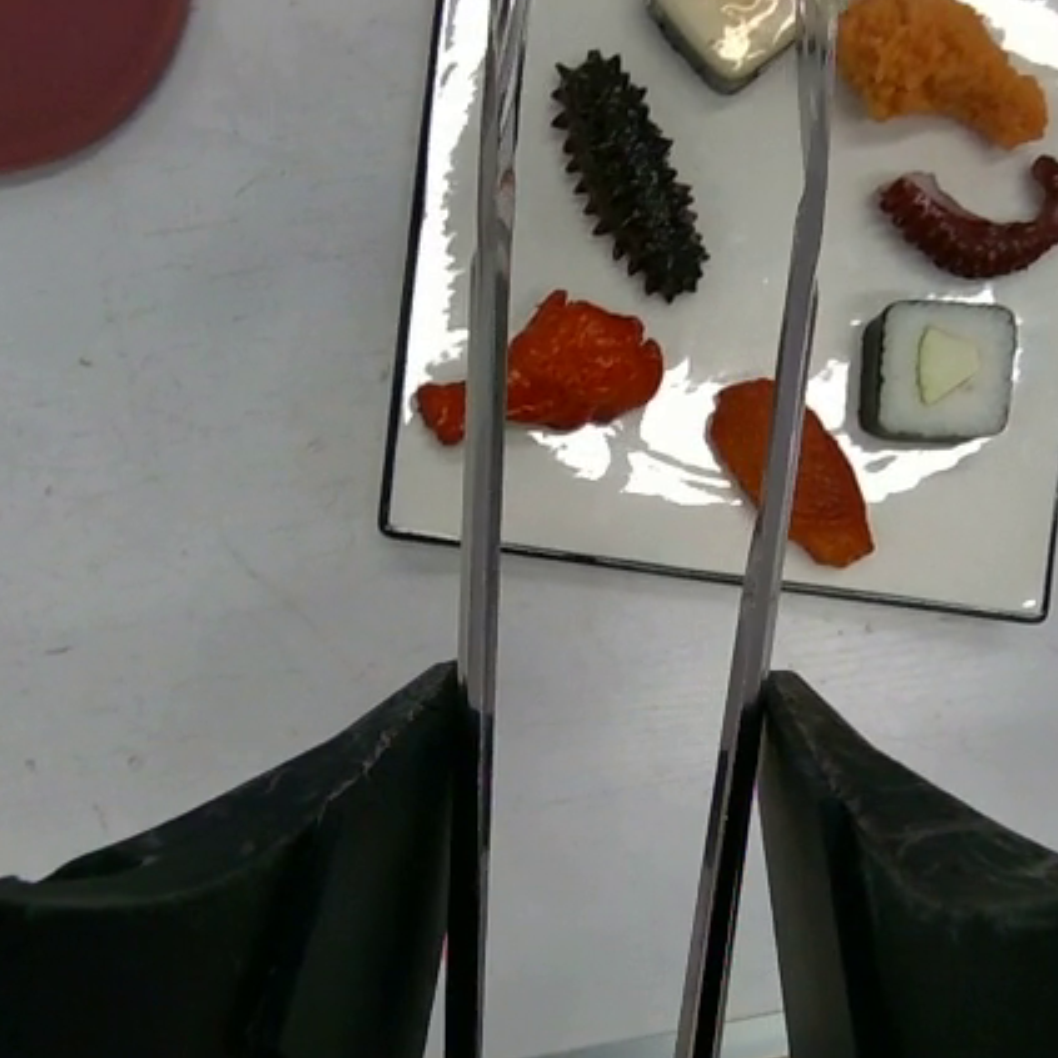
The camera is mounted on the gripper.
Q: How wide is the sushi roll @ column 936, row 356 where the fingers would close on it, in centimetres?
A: 4.5
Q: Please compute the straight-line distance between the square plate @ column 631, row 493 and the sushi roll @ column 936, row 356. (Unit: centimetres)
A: 10.2
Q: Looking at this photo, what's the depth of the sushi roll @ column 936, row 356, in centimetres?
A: 29.4
